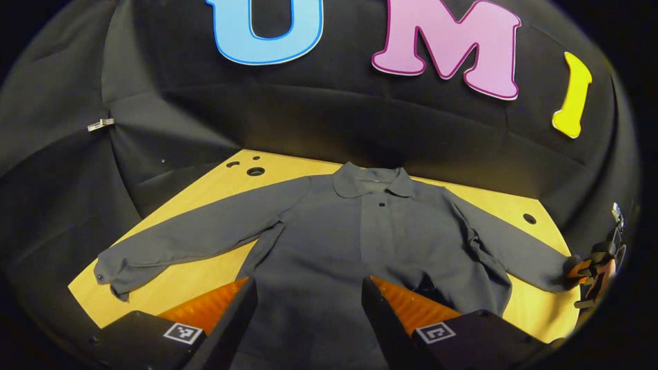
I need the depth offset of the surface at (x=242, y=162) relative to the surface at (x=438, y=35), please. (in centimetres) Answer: Roughly 37.0 cm farther from the camera.
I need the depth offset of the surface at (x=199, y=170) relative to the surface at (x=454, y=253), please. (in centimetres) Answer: Roughly 41.9 cm farther from the camera.
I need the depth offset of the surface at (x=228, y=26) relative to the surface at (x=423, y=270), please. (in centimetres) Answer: Roughly 9.8 cm farther from the camera.
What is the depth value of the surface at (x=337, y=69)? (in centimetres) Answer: It's 43.3 cm away.
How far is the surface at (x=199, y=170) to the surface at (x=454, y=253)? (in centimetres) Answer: approx 84.6 cm
